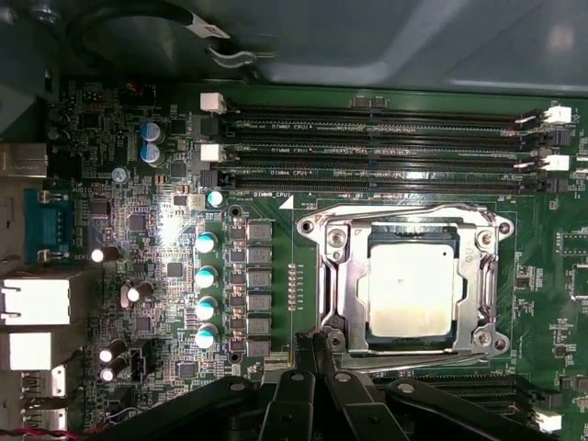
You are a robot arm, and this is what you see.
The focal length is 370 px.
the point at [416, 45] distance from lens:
130 mm.
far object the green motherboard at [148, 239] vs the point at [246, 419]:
The green motherboard at [148, 239].
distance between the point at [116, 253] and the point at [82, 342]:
41 mm.
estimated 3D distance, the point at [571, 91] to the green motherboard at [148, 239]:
209 mm.
